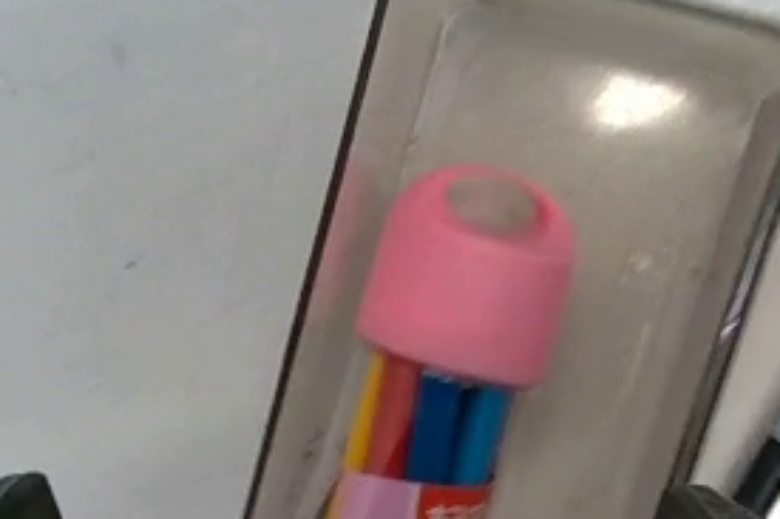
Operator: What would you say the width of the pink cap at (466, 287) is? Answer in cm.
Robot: Close to 4 centimeters.
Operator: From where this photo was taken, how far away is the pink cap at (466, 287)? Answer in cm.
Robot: Close to 23 centimeters.
